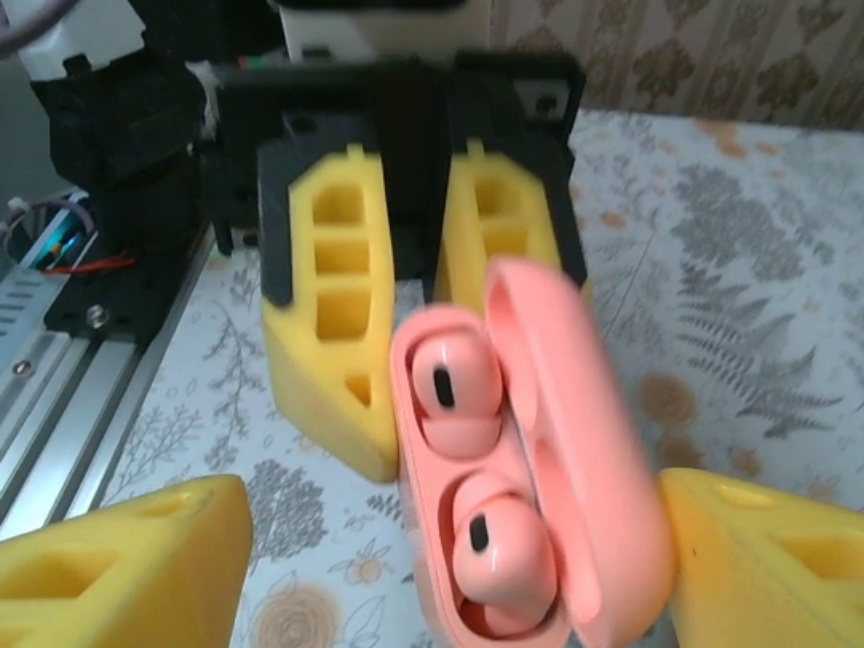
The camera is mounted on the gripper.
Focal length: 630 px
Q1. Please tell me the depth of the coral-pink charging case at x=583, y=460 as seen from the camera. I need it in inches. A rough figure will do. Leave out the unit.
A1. 3

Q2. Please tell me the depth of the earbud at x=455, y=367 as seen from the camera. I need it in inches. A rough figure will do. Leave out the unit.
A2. 4

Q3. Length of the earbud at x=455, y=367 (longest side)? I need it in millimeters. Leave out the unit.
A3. 21

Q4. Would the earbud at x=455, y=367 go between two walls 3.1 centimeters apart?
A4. yep

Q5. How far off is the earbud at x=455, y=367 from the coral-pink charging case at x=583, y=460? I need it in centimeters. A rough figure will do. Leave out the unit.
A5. 3

